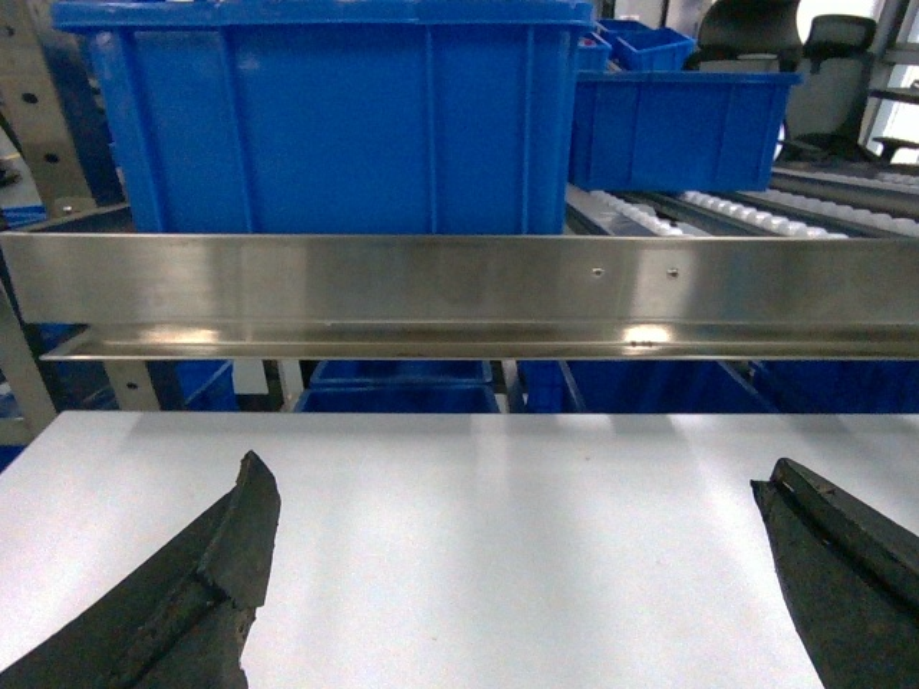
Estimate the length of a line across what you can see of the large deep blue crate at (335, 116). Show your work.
Real span ≈ 32.0 cm
Edges: (108, 116), (570, 116)
Apparent span = 570 - 108 = 462 px
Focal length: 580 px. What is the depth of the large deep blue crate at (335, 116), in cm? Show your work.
Distance = focal length * real span / apparent span = 580 * 32.0 / 462 = 40.2 cm
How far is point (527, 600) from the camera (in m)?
0.375
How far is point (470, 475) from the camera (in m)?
0.474
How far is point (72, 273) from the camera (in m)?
0.428
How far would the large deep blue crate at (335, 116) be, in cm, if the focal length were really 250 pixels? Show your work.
Distance = focal length * real span / apparent span = 250 * 32.0 / 462 = 17.3 cm
